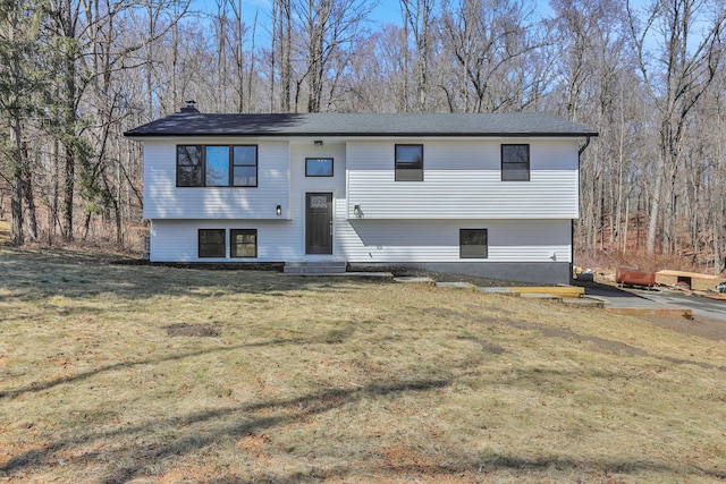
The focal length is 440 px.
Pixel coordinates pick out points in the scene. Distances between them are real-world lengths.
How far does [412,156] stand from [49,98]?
10155 mm

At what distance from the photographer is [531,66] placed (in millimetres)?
25719

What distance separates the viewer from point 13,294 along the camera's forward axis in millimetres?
6117

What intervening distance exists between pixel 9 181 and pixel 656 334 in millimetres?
16920

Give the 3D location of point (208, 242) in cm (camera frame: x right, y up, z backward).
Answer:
(-461, 0, -1306)

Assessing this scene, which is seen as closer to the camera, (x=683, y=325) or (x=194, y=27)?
(x=683, y=325)

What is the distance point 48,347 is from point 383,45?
93.0 feet

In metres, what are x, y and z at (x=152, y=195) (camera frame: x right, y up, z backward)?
(-6.07, 1.34, -12.65)

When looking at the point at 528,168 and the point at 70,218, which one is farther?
the point at 70,218

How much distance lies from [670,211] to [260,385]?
2988 cm

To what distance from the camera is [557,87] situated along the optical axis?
89.2 ft

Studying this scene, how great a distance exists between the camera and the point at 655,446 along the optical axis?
3.09 metres

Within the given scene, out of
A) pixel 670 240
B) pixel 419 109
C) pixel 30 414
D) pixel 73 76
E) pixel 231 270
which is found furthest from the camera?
pixel 670 240

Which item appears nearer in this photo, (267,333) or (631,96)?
(267,333)

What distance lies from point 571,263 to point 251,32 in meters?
22.0

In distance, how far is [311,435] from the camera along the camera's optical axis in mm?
2955

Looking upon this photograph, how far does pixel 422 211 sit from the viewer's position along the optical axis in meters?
13.0

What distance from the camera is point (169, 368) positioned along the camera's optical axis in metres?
3.98

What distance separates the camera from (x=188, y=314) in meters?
6.01

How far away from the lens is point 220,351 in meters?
4.53

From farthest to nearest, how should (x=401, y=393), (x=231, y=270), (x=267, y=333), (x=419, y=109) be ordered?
(x=419, y=109) > (x=231, y=270) > (x=267, y=333) > (x=401, y=393)

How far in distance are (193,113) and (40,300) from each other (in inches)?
422

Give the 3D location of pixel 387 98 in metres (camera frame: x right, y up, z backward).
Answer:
(1.59, 9.37, -28.52)
